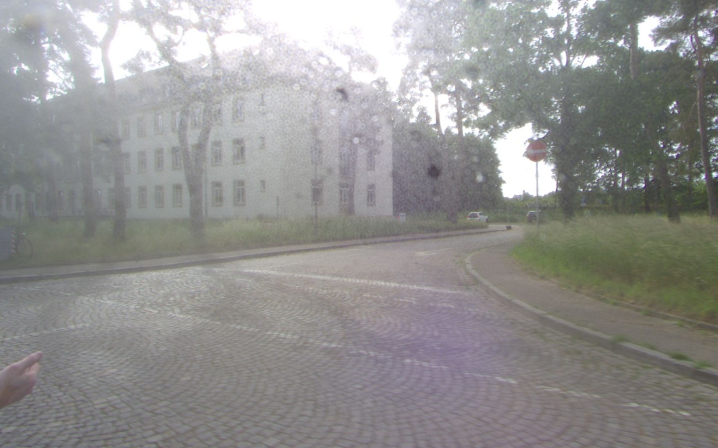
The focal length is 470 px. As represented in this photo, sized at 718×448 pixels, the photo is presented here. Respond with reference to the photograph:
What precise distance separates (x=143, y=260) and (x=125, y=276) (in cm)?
347

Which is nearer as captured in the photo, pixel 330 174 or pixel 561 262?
pixel 561 262

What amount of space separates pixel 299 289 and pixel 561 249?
560 centimetres

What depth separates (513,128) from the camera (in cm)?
1996

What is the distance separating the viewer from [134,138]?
5187cm

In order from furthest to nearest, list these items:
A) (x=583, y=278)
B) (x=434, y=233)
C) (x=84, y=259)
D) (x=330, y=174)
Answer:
(x=330, y=174)
(x=434, y=233)
(x=84, y=259)
(x=583, y=278)

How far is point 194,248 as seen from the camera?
695 inches

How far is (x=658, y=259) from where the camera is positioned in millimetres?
7289

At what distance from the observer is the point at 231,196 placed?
4301 cm

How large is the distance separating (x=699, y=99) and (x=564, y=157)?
27.7 metres

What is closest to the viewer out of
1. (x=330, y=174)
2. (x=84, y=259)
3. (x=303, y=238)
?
(x=84, y=259)

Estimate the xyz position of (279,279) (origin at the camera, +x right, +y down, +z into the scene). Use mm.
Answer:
(-1790, 1203, 10981)

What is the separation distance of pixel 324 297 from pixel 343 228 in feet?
52.4

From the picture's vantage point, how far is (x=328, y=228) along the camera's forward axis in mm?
24714

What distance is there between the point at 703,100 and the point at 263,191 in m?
36.6

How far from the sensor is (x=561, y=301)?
7687mm

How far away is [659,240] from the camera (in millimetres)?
7834

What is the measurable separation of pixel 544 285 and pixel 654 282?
227 cm

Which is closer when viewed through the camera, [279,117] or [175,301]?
[175,301]

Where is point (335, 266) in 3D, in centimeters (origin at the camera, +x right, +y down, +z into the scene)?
(-64, 115, 1355)

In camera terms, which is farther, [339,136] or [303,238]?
[339,136]

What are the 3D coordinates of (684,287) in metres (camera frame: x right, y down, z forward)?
(4.84, 0.92, 6.73)

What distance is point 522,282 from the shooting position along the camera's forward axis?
377 inches
